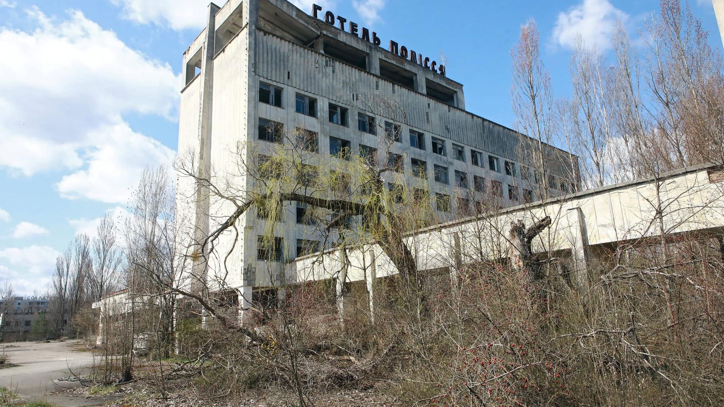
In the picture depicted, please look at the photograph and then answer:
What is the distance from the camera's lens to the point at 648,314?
23.1ft

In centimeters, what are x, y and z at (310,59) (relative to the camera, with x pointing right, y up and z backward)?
(-338, 946, -2812)

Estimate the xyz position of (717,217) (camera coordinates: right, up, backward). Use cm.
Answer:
(821, -33, -989)

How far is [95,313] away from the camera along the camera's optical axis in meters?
28.1

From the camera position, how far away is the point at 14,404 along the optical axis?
373 inches

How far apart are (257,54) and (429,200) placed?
55.7 ft

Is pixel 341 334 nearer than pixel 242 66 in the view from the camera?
Yes

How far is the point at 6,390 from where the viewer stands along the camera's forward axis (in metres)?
11.5

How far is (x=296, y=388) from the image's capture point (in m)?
7.28

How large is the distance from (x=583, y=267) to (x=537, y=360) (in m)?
5.29

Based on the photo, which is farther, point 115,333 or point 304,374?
point 115,333

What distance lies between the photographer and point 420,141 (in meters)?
33.0

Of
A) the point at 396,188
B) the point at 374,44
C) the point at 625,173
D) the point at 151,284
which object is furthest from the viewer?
the point at 374,44

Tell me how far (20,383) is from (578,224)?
17418mm

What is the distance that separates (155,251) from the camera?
20234 mm

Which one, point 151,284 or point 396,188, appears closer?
point 396,188

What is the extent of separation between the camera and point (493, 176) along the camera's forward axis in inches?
1454

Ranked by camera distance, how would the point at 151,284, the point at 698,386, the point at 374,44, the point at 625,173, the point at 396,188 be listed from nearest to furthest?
the point at 698,386 → the point at 396,188 → the point at 151,284 → the point at 625,173 → the point at 374,44

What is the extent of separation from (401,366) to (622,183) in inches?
292

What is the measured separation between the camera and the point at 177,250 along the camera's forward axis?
73.5 ft

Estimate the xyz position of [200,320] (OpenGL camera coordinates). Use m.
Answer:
(-4.64, -3.35, -12.29)

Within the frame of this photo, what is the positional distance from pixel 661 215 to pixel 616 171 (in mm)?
16901

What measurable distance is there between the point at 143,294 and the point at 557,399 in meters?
7.45
